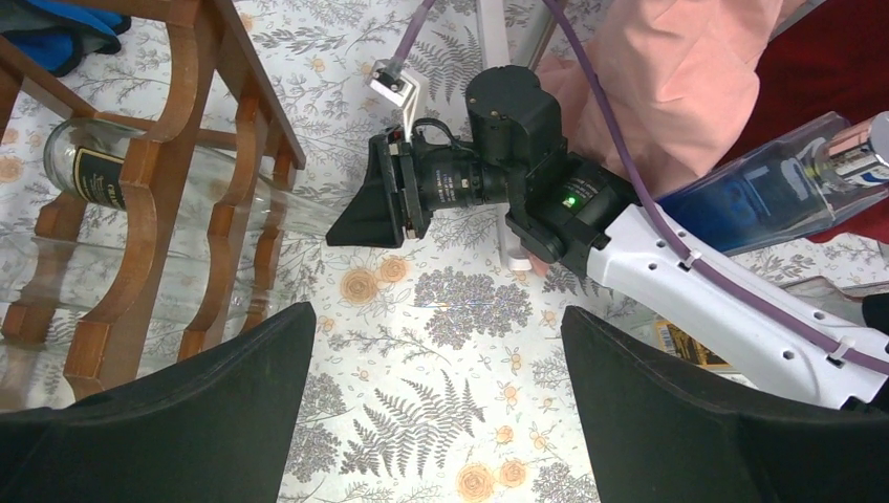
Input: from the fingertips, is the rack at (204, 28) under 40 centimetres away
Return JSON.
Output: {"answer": true}
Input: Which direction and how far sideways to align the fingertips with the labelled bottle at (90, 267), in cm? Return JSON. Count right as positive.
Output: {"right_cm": -34.1}
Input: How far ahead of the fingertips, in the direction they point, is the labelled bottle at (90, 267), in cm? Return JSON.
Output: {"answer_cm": 18.6}
